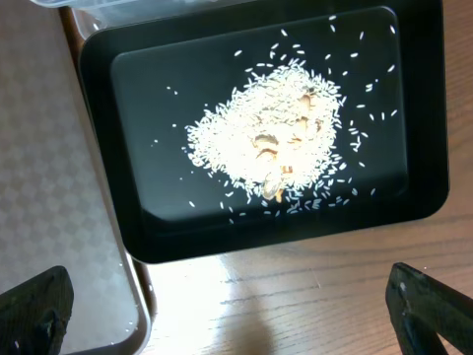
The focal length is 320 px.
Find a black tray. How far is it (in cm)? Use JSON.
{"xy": [141, 58], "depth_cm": 27.3}
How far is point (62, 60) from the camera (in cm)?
27.2
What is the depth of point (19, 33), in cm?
26.7
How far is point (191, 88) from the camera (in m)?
0.279
